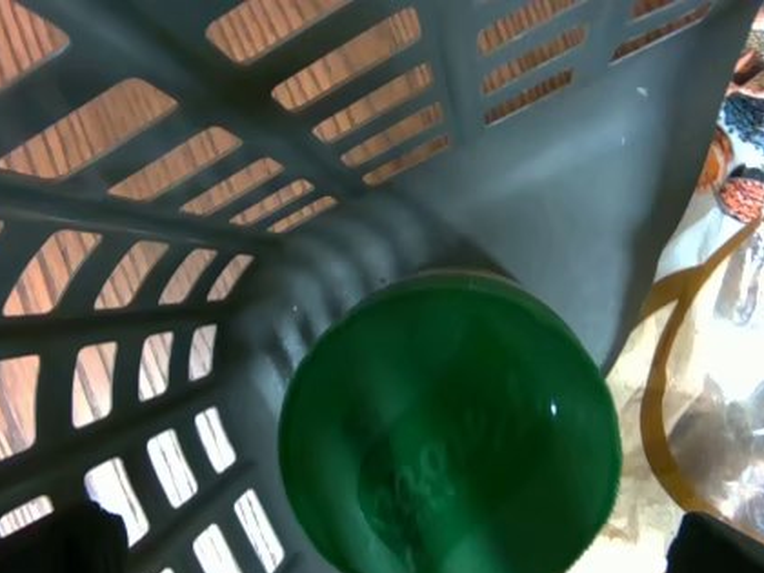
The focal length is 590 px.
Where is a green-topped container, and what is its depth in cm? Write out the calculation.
Location: (452, 428)
Opposite edges: (332, 327), (569, 564)
Size in the image = √((569 − 332)² + (564 − 327)²) = 335 px
Actual size ≈ 6.4 cm
Depth = focal length × actual size ÷ size in the image = 590 × 6.4 ÷ 335 = 11.3 cm
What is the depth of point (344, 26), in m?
0.09
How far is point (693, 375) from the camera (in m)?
0.17
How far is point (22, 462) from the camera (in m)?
0.12
